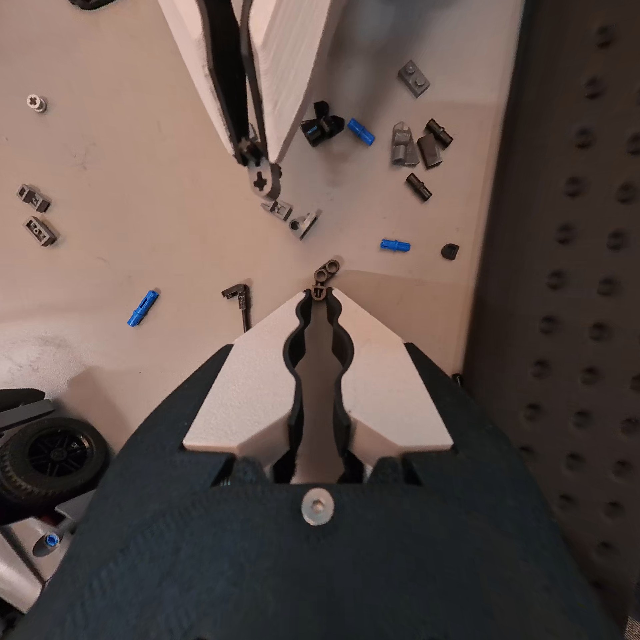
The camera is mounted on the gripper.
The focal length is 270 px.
Prompt: How far is the point at <33, 429> located from the point at <527, 252>, in inches? Leave out the unit.
Response: 10.5

Prompt: Say the depth of the point at <626, 270>. In inches, please. Leave out the unit.
Response: 5.0

Prompt: Camera-to-point at <527, 252> range, in inches? Leave out the unit.
Response: 5.1

